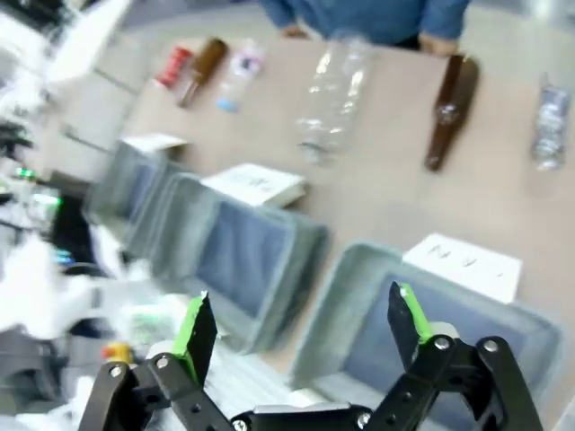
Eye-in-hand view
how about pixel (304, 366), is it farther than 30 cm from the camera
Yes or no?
Yes.

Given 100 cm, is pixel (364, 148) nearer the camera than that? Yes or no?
Yes.

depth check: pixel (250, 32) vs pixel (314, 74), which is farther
Pixel (250, 32).

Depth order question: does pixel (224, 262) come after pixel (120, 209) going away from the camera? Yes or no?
No.

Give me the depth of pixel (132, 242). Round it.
61 cm.

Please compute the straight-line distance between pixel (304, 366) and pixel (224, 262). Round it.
25 cm.

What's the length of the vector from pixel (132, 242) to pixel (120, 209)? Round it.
25 cm.

